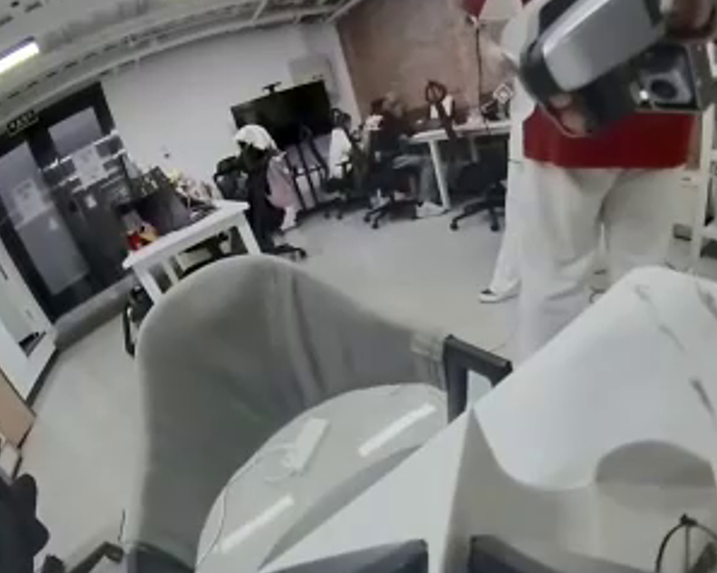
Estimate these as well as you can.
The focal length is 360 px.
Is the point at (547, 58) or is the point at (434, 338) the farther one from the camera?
the point at (434, 338)
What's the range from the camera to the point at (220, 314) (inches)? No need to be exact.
about 20 inches
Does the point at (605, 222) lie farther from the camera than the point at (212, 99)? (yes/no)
no
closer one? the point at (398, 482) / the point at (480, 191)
the point at (398, 482)
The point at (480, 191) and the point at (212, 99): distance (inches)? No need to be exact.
about 138 inches
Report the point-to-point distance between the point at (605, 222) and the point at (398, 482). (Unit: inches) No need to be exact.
about 37 inches
